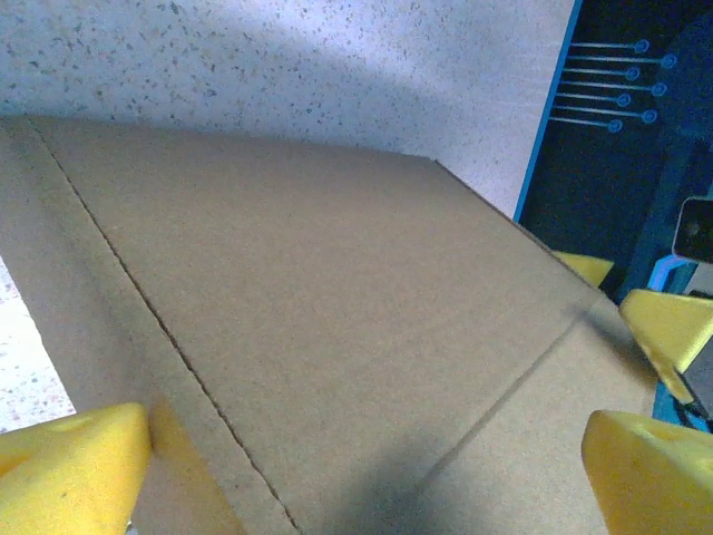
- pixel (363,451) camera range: 9.7 centimetres.
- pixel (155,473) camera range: 9.6 centimetres.
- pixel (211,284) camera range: 11.9 centimetres.
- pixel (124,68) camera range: 18.1 centimetres.
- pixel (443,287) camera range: 18.1 centimetres.
